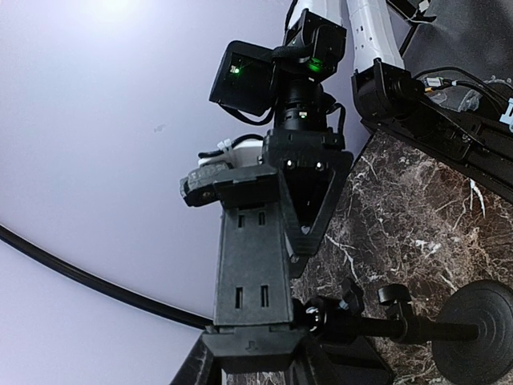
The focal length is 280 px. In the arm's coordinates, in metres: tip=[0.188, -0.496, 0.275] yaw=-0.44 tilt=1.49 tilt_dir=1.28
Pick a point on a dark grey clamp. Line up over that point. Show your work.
Dark grey clamp: pixel (253, 264)
Spot straight below the gripper: (493, 354)
Error right in the image ~ 0.017 m, after correcting for the viewing angle (in raw pixels, the point is left of the landing spot)
Error up in the image ~ 0.021 m
Image right, in the arm's axes = (cos(yaw), sin(yaw)) = (cos(-0.44), sin(-0.44)) = (0.905, -0.426)
Image up, in the arm's axes = (-sin(yaw), cos(yaw)) = (0.426, 0.905)
Move = error right * image right + error up * image up = 0.017 * (0.905, -0.426) + 0.021 * (0.426, 0.905) = (0.024, 0.012) m
Target = tip + move = (0.188, -0.496) + (0.024, 0.012) = (0.212, -0.484) m
Length of the move = sqrt(0.024**2 + 0.012**2) = 0.027 m
Already lined up (within 0.02 m)? 0.027 >= 0.02, so no
